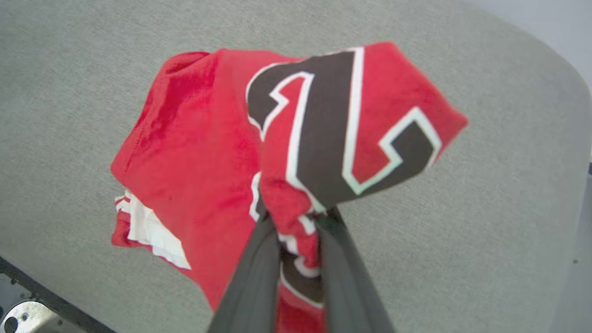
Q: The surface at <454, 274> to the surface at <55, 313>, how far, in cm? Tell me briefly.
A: Going straight from the surface at <454, 274> to the surface at <55, 313> covers 58.2 centimeters.
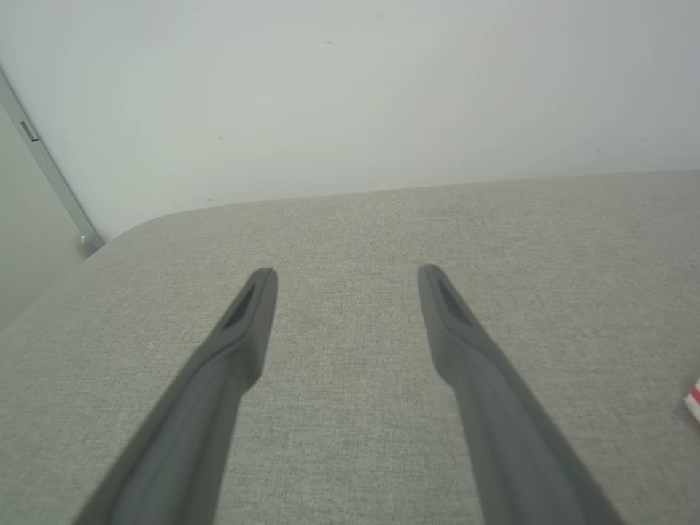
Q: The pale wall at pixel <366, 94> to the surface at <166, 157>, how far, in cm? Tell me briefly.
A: Going straight from the pale wall at pixel <366, 94> to the surface at <166, 157> covers 38.7 centimeters.
